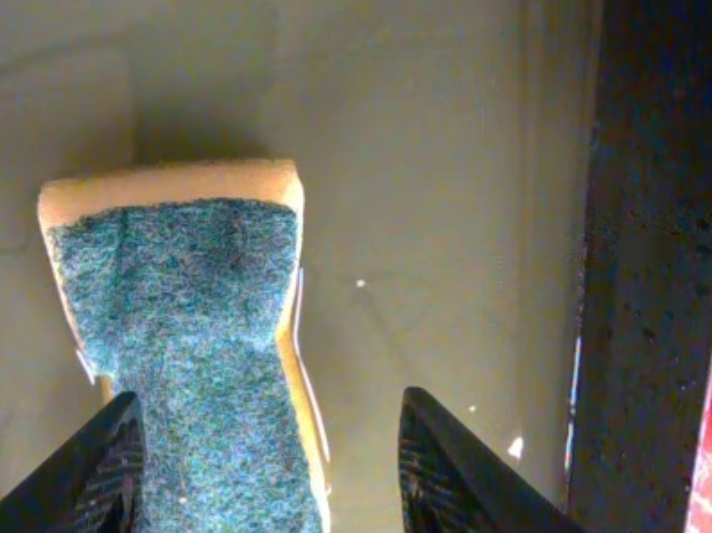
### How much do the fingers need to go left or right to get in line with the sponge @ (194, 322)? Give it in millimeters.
Approximately 15 millimeters left.

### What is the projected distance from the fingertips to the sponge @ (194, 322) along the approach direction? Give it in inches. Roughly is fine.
Approximately 1 inch.

